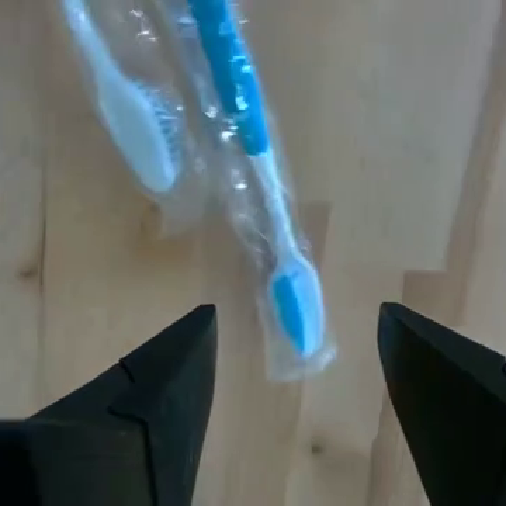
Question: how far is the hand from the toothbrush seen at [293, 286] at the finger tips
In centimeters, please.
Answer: Close to 3 cm.

